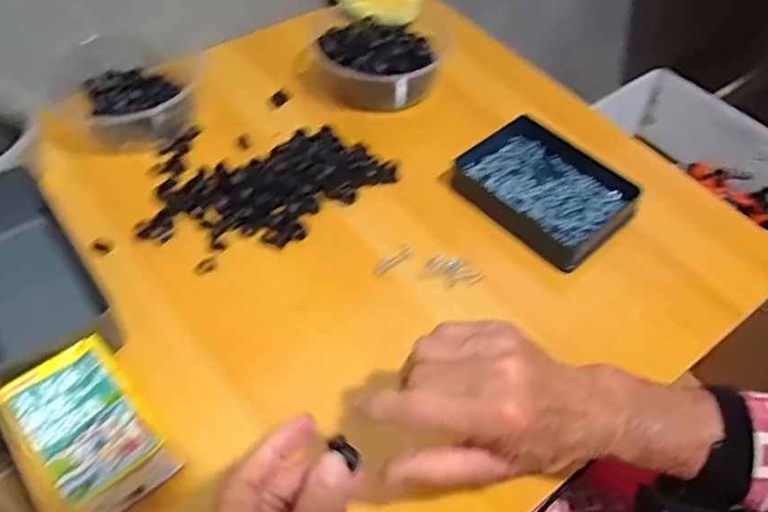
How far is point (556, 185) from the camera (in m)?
0.545
